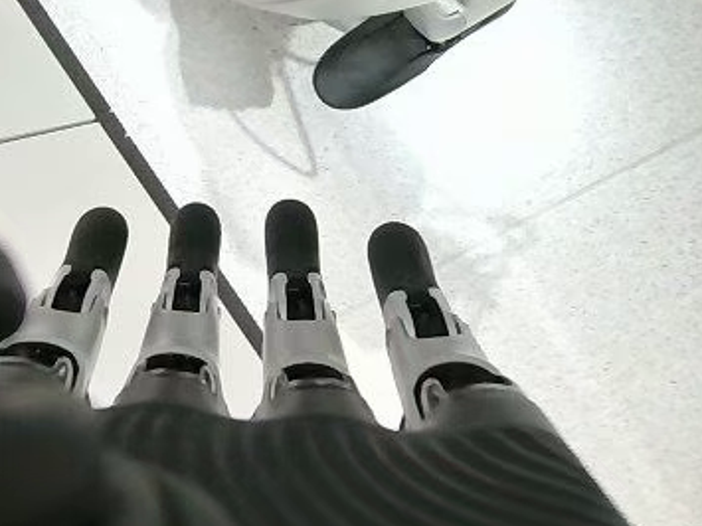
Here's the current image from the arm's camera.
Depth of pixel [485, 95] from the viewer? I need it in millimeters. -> 539
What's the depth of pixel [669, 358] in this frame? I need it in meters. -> 0.60
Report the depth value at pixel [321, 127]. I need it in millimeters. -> 549
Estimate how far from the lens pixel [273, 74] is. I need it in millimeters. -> 536
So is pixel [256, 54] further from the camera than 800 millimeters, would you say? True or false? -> false
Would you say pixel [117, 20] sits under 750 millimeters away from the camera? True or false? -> true
